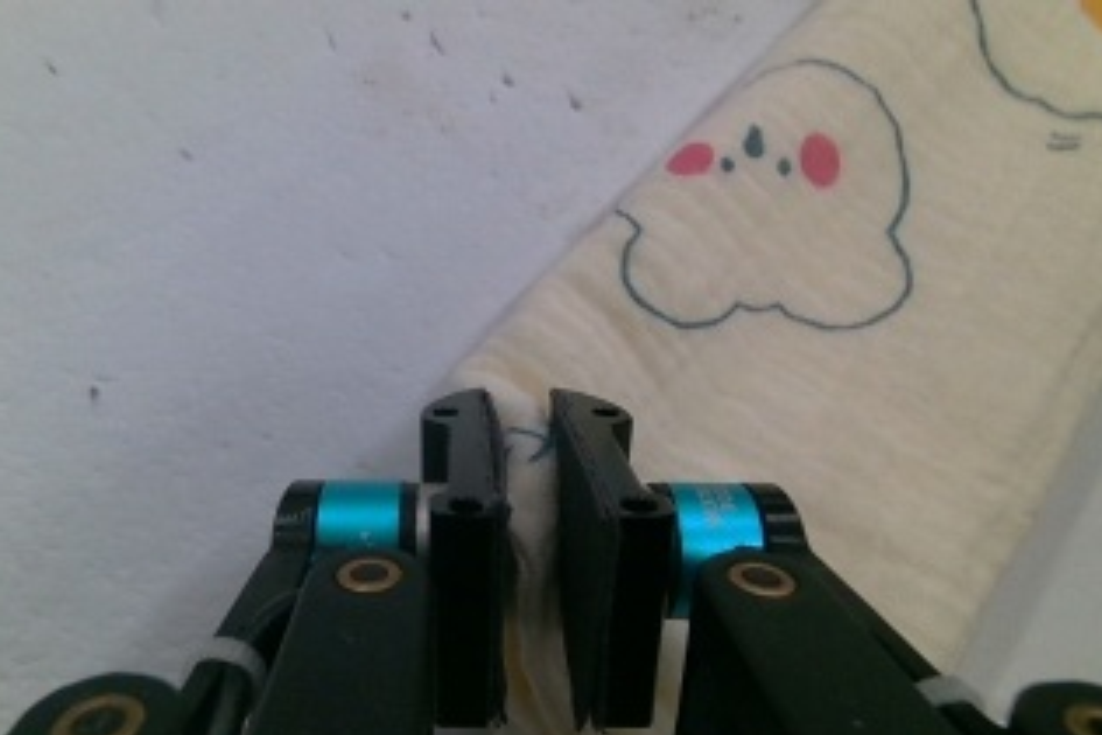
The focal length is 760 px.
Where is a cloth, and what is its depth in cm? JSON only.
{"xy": [844, 302], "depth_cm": 12.9}
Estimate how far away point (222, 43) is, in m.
0.147
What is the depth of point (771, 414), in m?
0.113
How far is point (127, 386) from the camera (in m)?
0.119
